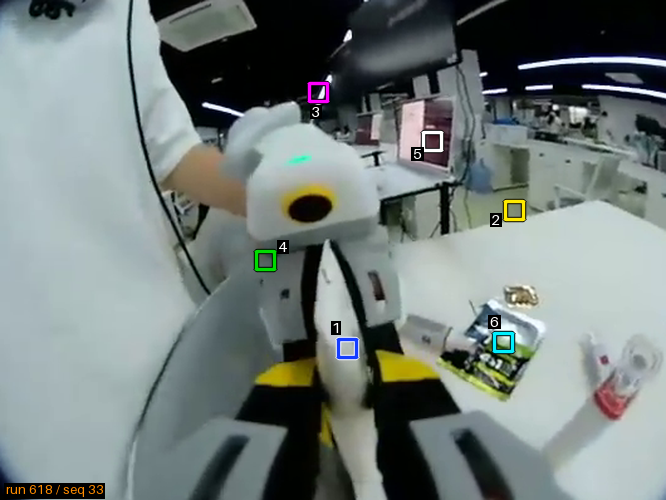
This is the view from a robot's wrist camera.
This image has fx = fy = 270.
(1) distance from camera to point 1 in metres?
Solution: That's 0.101 m.
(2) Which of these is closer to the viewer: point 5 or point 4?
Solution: Should be point 4.
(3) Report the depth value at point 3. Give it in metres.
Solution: It's 4.314 m away.
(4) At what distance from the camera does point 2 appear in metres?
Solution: 2.388 m or so.
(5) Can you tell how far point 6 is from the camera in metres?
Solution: Depth: 0.299 m.
